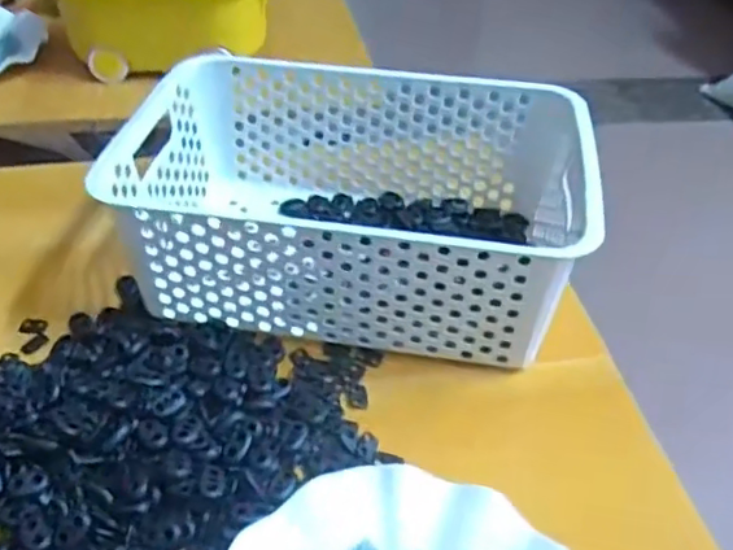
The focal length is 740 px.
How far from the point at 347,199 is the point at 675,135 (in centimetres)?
154.6

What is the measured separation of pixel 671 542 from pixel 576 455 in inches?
2.80

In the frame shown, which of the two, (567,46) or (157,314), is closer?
(157,314)

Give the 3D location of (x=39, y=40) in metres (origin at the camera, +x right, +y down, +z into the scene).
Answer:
(-0.362, -0.260, 0.811)

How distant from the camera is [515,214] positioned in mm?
615

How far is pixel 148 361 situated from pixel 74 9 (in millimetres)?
488

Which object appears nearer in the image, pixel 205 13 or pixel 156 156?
pixel 156 156

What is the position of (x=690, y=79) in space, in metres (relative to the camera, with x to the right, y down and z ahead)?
(0.800, -0.482, 1.857)

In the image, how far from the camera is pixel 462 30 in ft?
6.319

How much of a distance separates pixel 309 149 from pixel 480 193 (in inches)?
5.74

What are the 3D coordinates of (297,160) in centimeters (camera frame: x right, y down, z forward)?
(-5.8, -9.6, 62.1)

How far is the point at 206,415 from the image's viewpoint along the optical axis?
42.6 centimetres

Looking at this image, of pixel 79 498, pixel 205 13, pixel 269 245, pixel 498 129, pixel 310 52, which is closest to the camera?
pixel 79 498

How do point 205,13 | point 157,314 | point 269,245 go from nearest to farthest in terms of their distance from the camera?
point 269,245 < point 157,314 < point 205,13

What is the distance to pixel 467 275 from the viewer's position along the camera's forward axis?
436 millimetres

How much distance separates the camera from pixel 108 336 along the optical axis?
1.585ft

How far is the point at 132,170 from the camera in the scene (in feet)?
1.627

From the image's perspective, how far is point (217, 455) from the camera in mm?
409

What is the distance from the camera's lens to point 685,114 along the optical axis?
6.164ft

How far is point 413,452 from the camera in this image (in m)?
0.487

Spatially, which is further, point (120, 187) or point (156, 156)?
point (156, 156)

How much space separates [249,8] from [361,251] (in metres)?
0.450

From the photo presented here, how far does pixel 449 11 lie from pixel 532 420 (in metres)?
1.633
